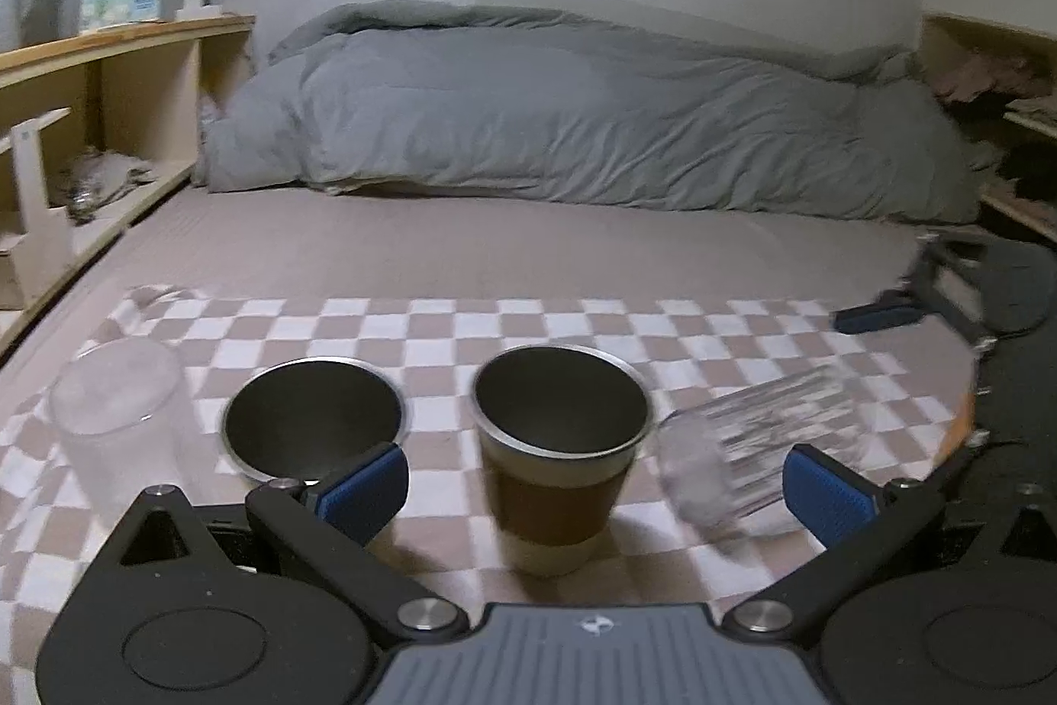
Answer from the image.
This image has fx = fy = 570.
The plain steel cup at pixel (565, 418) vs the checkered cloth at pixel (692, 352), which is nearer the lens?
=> The plain steel cup.
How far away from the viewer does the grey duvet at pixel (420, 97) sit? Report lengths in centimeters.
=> Approx. 95.8cm.
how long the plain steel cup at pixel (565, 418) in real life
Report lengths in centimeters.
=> Approx. 11.1cm.
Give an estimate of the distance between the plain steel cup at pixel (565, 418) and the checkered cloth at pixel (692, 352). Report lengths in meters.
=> Approx. 0.231m.
